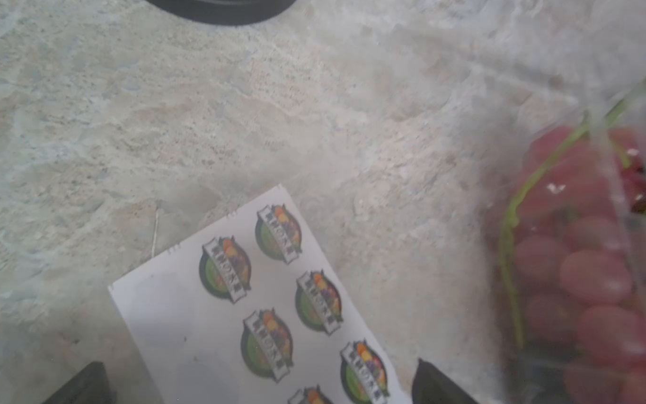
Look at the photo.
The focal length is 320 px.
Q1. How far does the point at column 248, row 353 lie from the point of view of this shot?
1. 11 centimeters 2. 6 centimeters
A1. 1

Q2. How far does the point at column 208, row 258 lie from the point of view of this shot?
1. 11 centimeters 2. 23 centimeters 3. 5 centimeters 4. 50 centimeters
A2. 1

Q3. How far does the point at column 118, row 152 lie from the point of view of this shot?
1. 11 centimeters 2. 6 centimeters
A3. 1

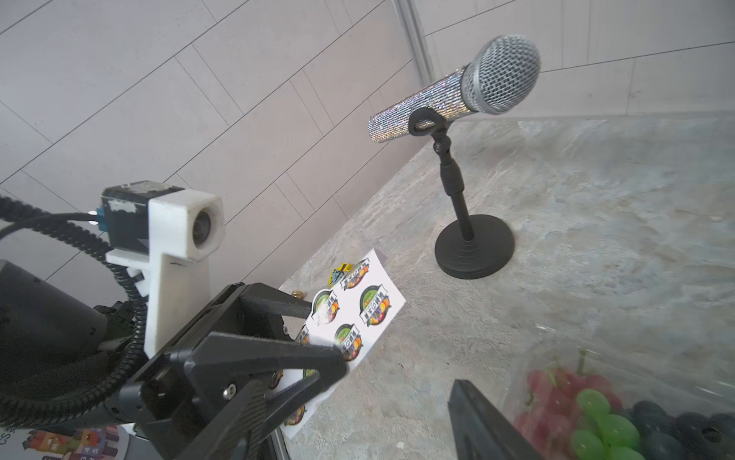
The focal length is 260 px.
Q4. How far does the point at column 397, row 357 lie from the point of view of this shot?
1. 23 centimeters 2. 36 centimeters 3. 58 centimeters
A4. 2

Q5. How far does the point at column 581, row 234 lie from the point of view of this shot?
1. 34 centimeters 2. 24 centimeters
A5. 1

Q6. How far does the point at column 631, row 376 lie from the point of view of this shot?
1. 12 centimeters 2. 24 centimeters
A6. 2

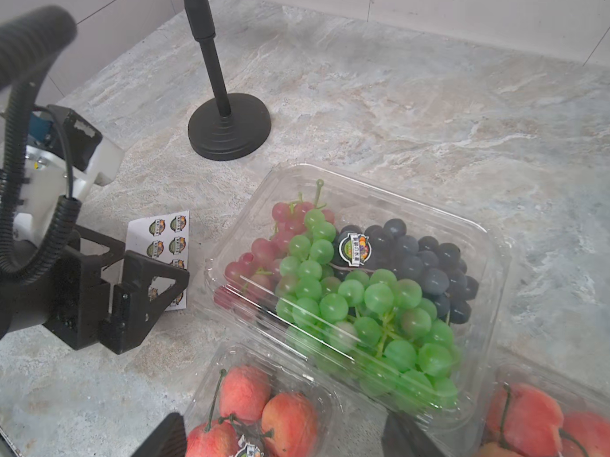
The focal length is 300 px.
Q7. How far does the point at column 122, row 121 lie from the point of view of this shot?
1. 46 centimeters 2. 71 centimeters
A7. 1

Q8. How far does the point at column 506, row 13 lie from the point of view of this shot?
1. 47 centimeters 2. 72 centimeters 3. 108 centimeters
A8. 1

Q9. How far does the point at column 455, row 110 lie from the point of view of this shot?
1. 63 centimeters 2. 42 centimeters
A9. 2

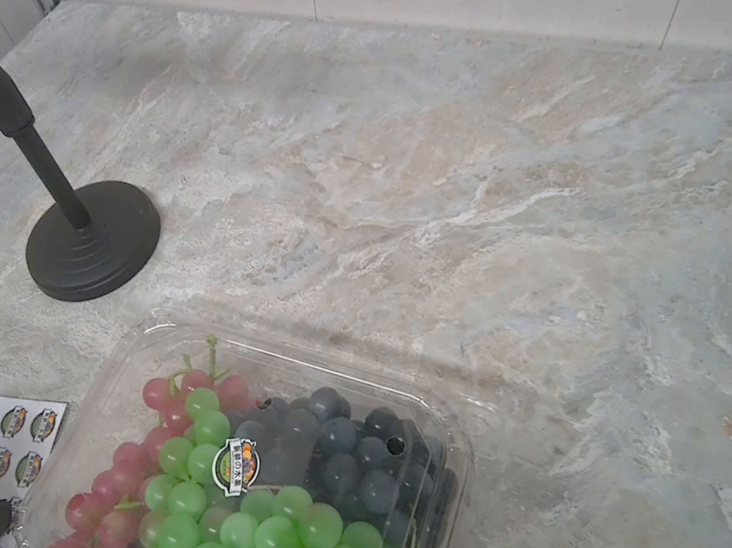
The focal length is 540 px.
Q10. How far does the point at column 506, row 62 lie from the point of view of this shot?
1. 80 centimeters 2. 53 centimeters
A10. 2

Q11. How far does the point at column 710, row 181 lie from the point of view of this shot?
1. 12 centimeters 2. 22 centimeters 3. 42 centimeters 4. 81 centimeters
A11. 3

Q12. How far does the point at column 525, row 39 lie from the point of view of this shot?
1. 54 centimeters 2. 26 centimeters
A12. 1

